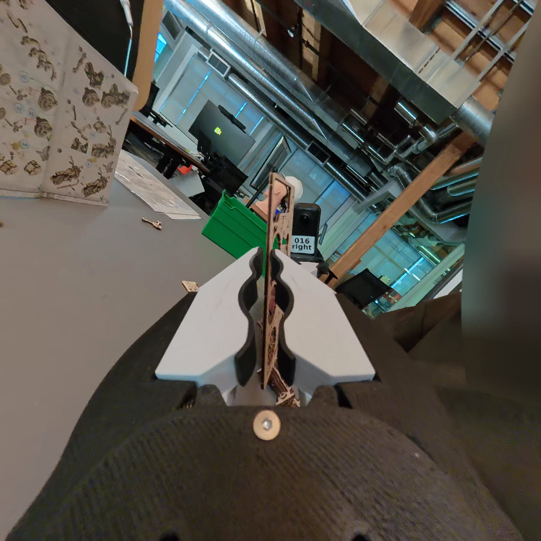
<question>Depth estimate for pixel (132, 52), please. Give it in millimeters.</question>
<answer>294</answer>
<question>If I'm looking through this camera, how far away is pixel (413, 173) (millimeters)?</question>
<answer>3642</answer>
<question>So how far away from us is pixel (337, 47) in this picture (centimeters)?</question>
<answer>336.4</answer>
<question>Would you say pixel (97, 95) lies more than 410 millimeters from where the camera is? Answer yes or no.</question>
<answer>No.</answer>
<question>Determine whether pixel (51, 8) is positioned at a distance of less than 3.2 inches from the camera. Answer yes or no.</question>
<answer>No.</answer>
